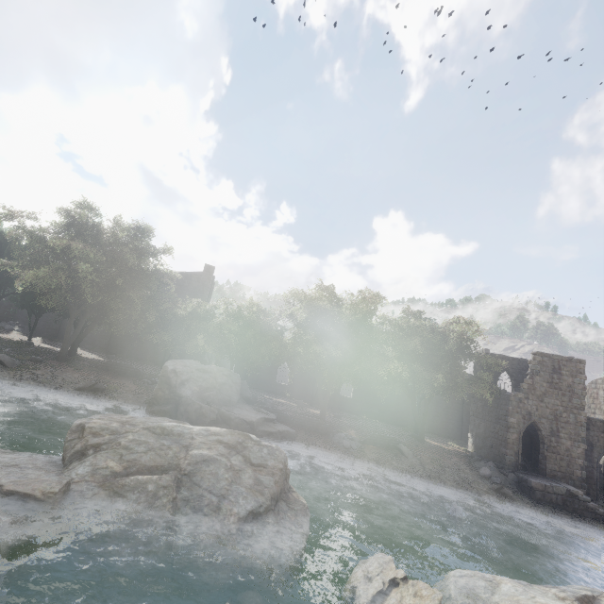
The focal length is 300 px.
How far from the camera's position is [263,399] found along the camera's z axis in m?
28.7

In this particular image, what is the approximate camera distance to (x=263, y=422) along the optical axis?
67.6ft

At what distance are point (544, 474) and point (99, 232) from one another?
38.6 m

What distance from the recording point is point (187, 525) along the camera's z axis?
8773 mm

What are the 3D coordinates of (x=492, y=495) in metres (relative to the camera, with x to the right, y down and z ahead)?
(12.70, 12.95, 20.17)

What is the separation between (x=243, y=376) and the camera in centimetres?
3866

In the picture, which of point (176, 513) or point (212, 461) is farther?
point (212, 461)

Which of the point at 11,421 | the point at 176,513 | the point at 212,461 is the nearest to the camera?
the point at 176,513

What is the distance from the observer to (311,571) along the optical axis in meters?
10.2

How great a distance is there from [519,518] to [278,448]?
56.0ft

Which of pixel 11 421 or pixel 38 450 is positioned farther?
pixel 11 421

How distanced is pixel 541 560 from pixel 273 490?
571 inches

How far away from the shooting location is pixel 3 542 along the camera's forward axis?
6844 millimetres

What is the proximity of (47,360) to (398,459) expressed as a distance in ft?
85.5

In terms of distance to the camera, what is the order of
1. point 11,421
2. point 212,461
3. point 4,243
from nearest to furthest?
point 212,461 → point 11,421 → point 4,243

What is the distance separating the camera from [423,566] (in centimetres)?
1191

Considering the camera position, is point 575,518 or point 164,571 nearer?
point 164,571

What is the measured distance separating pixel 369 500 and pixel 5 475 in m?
15.4

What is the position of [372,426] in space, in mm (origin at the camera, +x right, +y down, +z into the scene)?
(6897, 12174, 29625)

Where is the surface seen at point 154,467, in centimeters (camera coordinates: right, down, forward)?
(-481, 539, 984)

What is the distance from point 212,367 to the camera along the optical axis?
2144cm

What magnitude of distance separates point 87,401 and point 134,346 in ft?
67.7

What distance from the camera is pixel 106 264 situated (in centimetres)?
2208
